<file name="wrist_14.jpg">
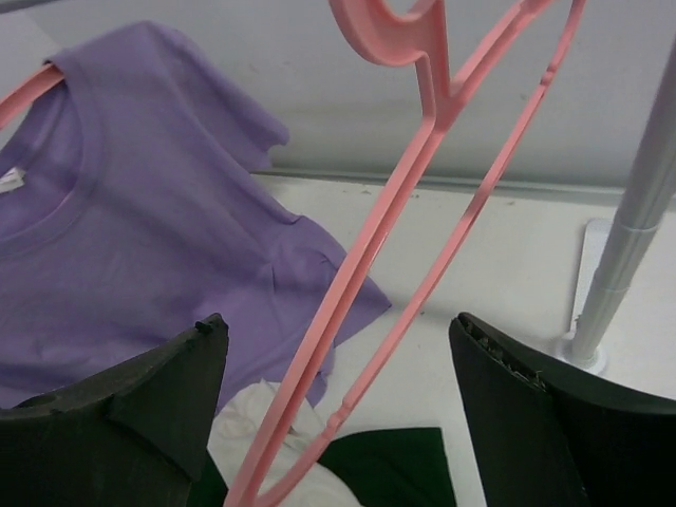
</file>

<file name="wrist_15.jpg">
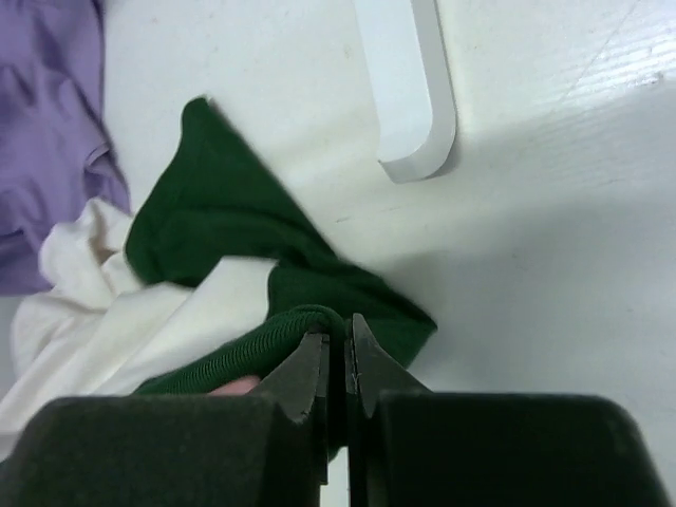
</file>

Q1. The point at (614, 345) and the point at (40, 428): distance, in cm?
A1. Somewhere around 19.2 cm.

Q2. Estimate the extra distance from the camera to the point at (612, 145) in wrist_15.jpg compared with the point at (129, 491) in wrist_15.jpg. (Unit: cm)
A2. 12.2 cm, approximately.

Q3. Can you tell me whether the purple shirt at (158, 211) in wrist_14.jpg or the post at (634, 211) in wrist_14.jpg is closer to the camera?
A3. The closer one is the post.

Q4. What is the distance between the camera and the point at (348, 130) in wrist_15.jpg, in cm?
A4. Its depth is about 21.9 cm.

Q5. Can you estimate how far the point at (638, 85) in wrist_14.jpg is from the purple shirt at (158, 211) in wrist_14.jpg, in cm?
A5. They're about 58.5 cm apart.

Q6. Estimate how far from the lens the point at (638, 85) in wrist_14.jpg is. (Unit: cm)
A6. About 46.7 cm from the camera.

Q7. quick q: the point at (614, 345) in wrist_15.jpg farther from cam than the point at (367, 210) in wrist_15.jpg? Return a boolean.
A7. False

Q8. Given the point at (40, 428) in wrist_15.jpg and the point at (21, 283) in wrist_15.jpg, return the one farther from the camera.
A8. I'd go with the point at (21, 283) in wrist_15.jpg.

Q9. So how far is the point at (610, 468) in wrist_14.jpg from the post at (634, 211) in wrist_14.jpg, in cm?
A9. Looks like 22.9 cm.

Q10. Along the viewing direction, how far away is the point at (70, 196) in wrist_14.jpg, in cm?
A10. I'd estimate 42.7 cm.

